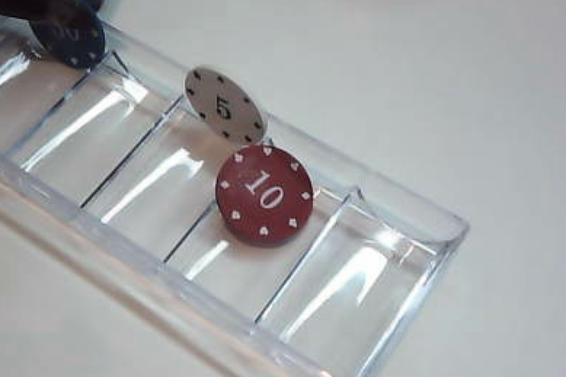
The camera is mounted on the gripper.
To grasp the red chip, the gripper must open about 0.04 meters.
